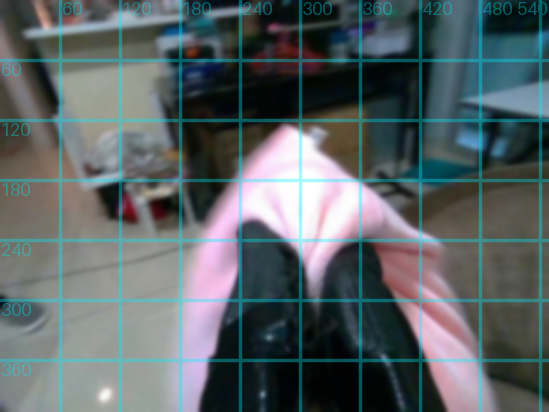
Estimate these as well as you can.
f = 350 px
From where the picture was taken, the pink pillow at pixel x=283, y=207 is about 0.089m away.
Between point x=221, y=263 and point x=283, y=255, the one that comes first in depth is point x=283, y=255.
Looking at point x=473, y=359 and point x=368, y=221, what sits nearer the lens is point x=368, y=221.
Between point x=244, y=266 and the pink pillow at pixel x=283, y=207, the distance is 0.022m.
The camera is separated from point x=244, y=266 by 0.073m.
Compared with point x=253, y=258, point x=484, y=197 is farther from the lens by 0.488m.
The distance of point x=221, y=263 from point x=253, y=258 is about 0.031m.
